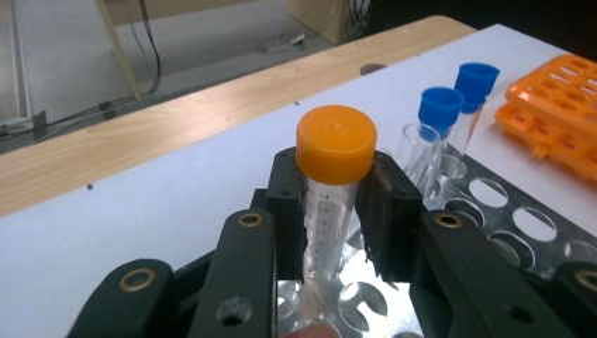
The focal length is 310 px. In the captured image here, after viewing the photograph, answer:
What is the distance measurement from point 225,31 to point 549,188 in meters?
1.996

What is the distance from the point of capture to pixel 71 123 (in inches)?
51.21

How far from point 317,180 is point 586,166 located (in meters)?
0.284

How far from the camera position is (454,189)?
157 millimetres

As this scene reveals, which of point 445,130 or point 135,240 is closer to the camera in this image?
point 445,130

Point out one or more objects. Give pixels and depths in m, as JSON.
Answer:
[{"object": "metal rack", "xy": [507, 226], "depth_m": 0.144}, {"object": "orange-capped tube", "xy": [334, 180], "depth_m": 0.087}]

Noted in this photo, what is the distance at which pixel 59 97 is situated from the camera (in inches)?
55.70

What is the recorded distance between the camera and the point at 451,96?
4.92 inches

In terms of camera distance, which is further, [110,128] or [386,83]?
[386,83]

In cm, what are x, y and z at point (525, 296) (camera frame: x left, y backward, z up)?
(-3.8, -5.1, -2.1)

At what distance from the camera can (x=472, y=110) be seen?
0.465ft

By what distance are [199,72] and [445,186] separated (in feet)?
5.361

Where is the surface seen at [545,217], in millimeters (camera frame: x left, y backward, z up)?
(-121, -148, -24)

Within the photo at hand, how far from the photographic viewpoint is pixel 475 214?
14.7 centimetres

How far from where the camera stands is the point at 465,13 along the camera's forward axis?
1116 mm

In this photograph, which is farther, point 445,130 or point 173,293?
point 445,130

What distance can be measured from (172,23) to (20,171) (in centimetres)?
204.0

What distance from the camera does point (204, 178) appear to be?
248mm
